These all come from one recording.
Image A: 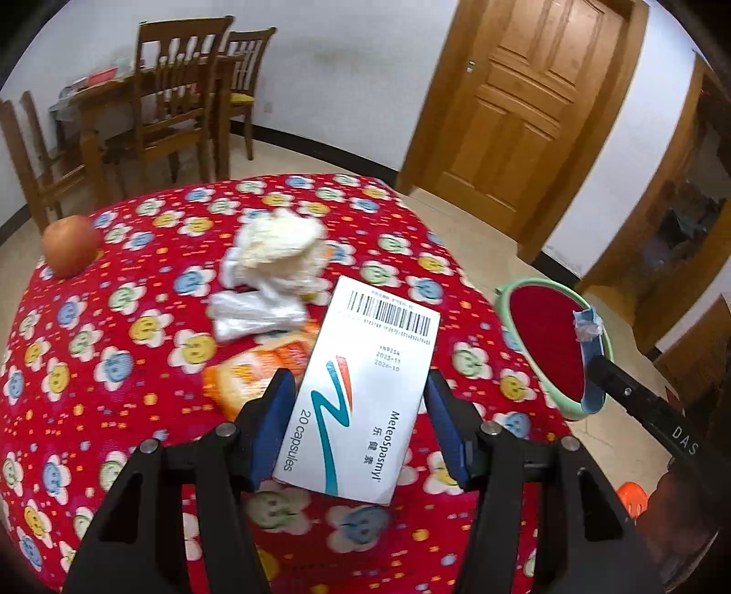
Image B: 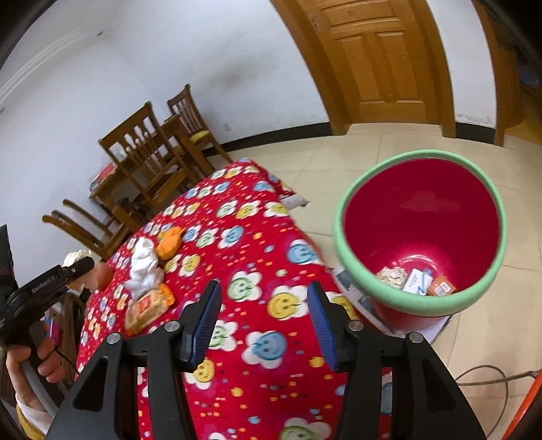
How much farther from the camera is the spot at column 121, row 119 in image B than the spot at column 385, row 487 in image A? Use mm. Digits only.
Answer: 1759
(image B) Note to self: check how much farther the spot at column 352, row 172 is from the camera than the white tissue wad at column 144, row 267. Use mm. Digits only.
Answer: 860
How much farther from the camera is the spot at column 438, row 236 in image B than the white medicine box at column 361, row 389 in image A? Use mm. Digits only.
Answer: 207
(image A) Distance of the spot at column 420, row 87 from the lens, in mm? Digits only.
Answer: 1191
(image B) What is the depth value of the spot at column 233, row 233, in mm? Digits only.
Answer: 282
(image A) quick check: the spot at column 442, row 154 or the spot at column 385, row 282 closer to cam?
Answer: spot at column 385, row 282
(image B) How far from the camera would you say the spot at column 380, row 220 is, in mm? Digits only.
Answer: 336
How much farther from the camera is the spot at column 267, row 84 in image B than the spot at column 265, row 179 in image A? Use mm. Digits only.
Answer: 1036
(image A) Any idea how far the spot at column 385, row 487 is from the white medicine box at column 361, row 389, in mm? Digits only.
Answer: 43
